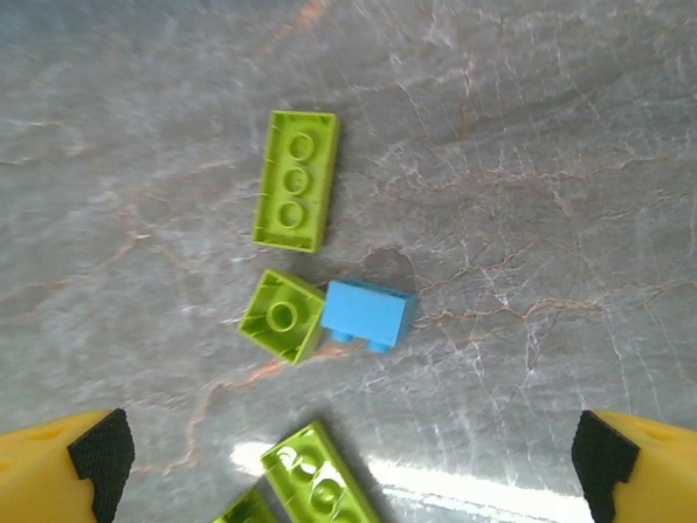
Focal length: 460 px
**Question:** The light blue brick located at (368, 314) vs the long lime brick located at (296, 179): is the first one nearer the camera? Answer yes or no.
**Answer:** yes

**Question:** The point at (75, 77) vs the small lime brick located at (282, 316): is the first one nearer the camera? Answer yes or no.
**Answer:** no

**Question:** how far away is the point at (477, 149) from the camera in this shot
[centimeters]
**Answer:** approximately 20.2 centimeters

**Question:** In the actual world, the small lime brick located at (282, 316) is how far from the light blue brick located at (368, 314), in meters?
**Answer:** approximately 0.048 meters

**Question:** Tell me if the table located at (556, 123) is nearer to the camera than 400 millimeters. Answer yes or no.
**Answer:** yes

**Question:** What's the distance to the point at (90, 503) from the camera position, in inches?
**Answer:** approximately 3.2 inches

